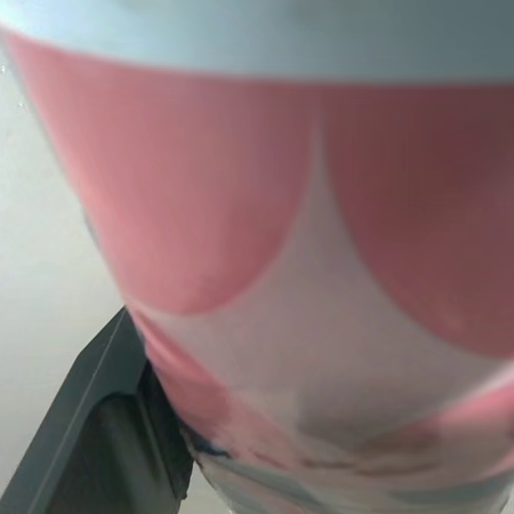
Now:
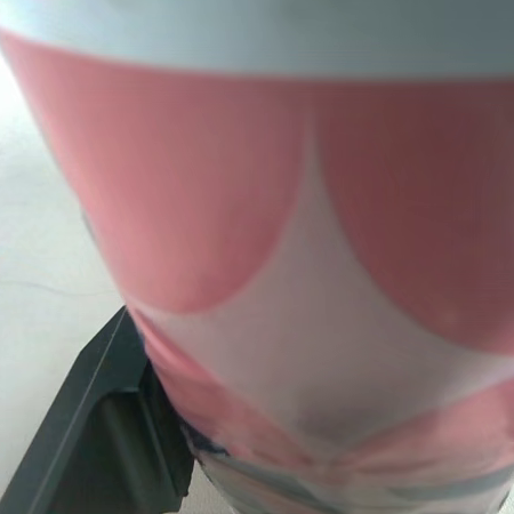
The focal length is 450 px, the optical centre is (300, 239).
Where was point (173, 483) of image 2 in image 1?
on the gripper
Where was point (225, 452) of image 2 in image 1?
on the gripper
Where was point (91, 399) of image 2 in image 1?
on the gripper
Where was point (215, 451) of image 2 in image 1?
on the gripper
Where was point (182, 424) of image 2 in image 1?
on the gripper
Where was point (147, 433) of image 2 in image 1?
on the gripper
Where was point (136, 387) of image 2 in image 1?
on the gripper
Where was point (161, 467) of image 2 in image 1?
on the gripper
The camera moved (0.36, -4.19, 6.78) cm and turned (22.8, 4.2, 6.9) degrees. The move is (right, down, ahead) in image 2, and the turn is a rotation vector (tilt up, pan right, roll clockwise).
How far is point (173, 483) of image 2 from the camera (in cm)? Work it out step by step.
Match in image 1: it moves with the camera, so can't triangulate
Depth ≈ 6.8 cm
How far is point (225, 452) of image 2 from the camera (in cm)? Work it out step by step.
Match in image 1: it moves with the camera, so can't triangulate
Depth ≈ 6.0 cm
